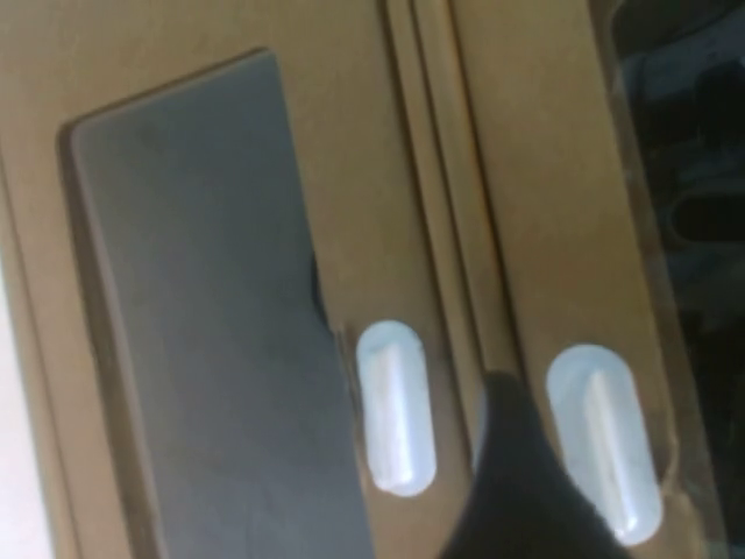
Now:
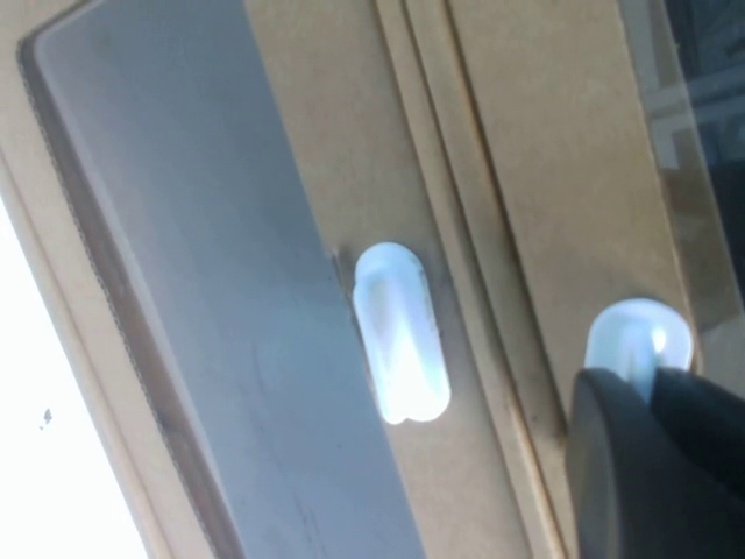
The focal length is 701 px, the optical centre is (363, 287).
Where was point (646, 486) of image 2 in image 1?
on the gripper
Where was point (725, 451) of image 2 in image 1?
on the gripper
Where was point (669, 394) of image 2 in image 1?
on the gripper
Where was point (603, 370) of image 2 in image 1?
moved
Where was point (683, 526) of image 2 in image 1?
on the gripper
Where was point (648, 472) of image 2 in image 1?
on the gripper
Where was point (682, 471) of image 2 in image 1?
on the gripper
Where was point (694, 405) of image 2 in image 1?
on the gripper
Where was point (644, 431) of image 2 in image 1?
on the gripper
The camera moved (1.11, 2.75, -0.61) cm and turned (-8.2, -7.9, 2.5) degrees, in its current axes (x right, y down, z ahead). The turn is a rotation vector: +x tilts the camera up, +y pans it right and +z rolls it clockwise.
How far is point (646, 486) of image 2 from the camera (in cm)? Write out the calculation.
Match in image 1: it moves with the camera, so can't triangulate
Depth by eye ≈ 7.8 cm
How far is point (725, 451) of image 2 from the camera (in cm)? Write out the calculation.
Match in image 1: it moves with the camera, so can't triangulate
Depth by eye ≈ 8.9 cm
